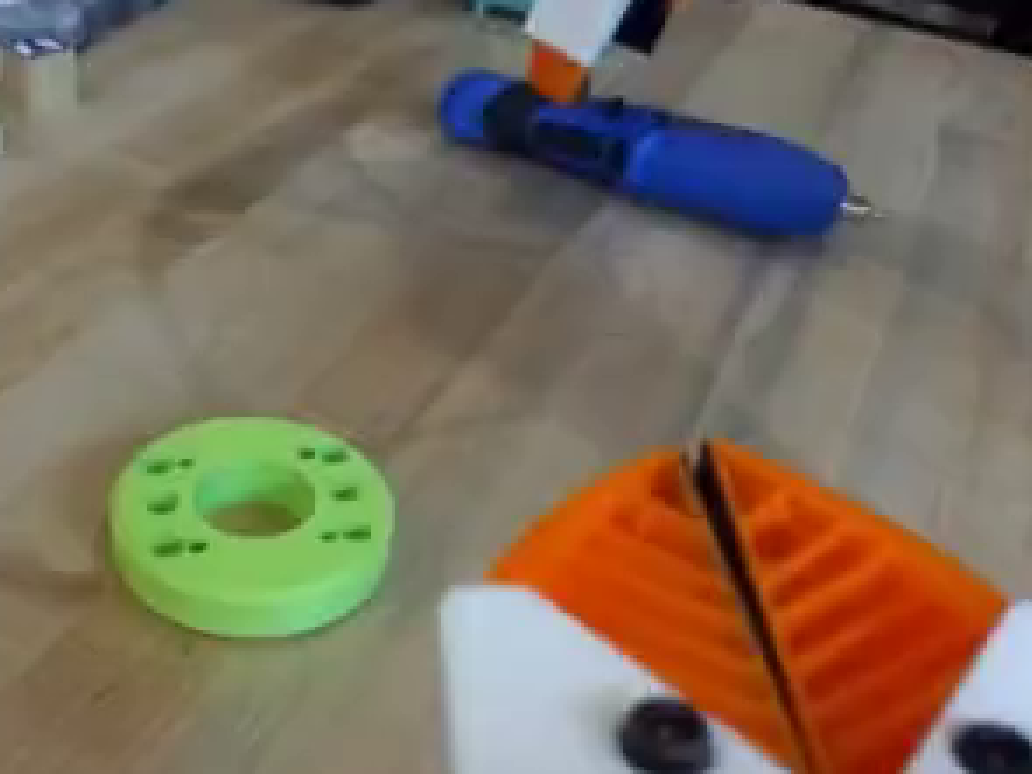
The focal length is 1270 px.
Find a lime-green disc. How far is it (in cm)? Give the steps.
Location: (253, 516)
Opposite edges: (110, 527), (393, 527)
Size in the image = 393 − 110 = 283 px
Physical size ≈ 8.6 cm
Distance from the camera = focal length × physical size / size in the image = 1270 × 8.6 / 283 = 38.6 cm
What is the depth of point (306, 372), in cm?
49.0
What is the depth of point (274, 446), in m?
0.42
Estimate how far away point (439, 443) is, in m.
0.46
